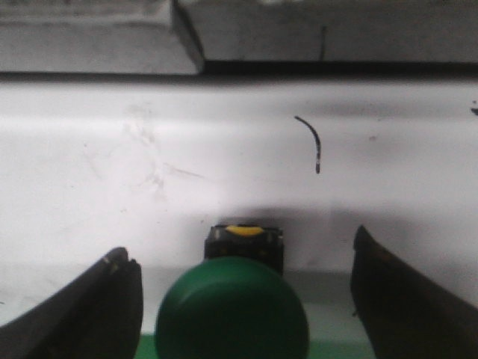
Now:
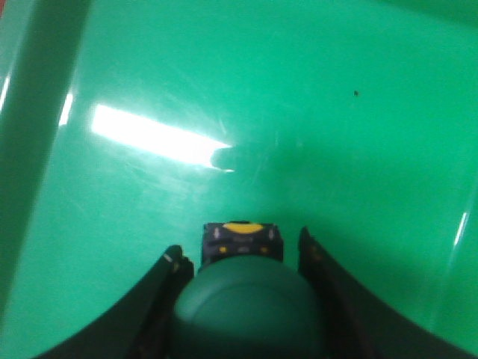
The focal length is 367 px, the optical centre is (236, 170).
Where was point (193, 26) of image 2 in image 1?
out of view
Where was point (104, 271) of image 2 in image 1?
out of view
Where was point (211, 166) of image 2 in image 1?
out of view
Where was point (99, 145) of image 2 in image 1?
out of view
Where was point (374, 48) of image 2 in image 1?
out of view
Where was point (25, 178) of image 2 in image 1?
out of view
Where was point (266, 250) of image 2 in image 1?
on the gripper
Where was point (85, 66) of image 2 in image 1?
out of view
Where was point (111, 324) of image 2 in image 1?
on the gripper
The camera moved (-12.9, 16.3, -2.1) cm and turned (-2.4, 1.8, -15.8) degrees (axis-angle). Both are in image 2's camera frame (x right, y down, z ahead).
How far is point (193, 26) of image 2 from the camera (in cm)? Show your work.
Same point in image 1: out of view, so can't triangulate
Estimated depth ≈ 19.4 cm
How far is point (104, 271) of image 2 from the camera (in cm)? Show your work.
Same point in image 1: out of view, so can't triangulate
Estimated depth ≈ 19.6 cm
